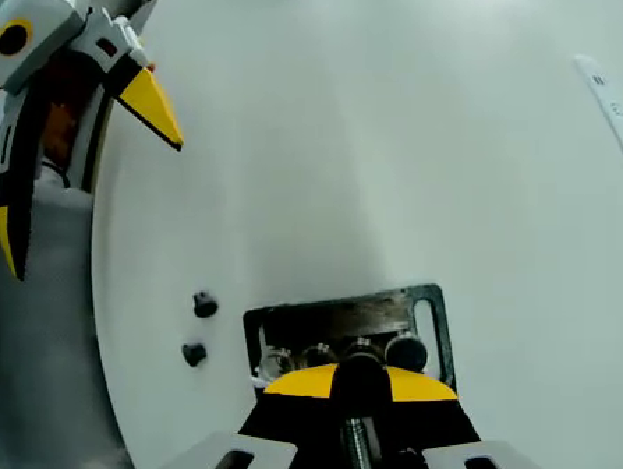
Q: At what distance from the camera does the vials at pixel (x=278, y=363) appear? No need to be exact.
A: Roughly 15 cm from the viewpoint.
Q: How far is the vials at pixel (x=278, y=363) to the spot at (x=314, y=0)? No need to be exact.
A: My estimate is 37 cm.
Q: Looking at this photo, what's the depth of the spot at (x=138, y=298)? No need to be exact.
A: 23 cm.
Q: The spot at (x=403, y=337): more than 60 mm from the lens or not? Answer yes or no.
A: Yes.
